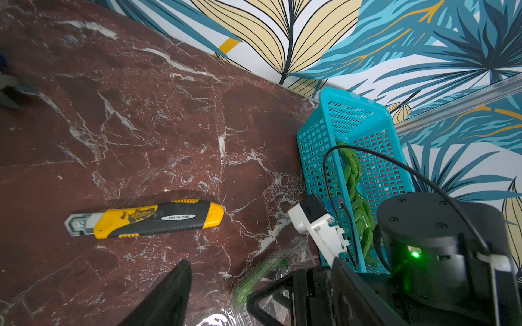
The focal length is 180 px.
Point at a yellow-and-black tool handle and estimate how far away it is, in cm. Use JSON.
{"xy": [185, 214], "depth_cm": 22.6}
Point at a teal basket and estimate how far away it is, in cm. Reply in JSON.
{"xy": [348, 117], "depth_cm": 41.3}
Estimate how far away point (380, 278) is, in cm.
19.0
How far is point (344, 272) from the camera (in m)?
0.081
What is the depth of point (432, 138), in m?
0.620
